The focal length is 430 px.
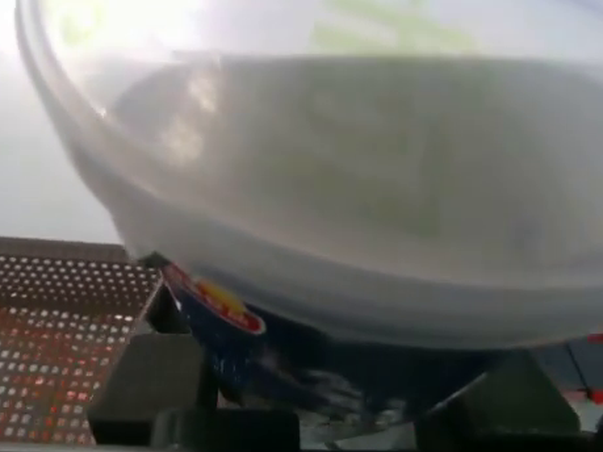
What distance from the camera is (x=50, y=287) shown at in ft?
1.322

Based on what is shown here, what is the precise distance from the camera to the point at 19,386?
15.08 inches

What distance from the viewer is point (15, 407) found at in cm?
37.3

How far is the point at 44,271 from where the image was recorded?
0.389 m

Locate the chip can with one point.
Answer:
[379, 184]

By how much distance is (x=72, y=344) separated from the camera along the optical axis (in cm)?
40.5

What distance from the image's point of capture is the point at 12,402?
1.232ft

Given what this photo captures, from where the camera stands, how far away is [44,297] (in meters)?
0.412
